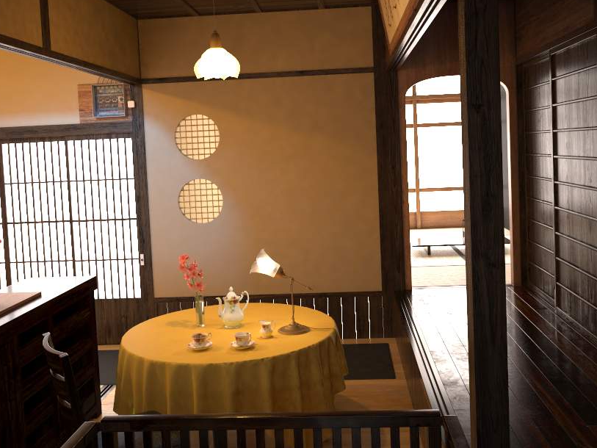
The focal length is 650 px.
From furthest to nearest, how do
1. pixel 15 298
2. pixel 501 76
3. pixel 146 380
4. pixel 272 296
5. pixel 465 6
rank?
pixel 272 296 > pixel 501 76 > pixel 15 298 > pixel 146 380 > pixel 465 6

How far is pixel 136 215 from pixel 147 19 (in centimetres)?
182

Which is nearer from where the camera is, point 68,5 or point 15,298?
point 15,298

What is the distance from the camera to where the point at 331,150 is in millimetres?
5924

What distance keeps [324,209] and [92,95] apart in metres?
2.39

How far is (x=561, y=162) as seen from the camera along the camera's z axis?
4.72m

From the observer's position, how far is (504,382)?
211 centimetres

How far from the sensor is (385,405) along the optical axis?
4549 mm

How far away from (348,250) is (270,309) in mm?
1679

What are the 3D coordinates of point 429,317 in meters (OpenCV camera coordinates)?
(1.01, 0.72, 5.07)

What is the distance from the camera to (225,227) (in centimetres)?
608

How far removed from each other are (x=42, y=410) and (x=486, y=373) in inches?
107

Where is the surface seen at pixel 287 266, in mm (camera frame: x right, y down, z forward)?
(-102, 390, 6085)

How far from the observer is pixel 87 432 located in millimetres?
2095

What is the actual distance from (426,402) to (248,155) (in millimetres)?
3078

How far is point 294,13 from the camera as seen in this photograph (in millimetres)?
5797

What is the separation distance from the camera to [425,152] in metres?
14.2

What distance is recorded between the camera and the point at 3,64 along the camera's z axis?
6048 mm

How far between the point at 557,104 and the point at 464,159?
9.78 ft

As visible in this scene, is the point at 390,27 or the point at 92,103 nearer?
the point at 390,27

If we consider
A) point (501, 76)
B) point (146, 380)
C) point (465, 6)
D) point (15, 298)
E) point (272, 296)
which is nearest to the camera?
point (465, 6)

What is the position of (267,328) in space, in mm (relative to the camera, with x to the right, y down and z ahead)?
(-180, 609, 3850)

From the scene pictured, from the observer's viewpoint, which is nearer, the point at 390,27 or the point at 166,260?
the point at 390,27
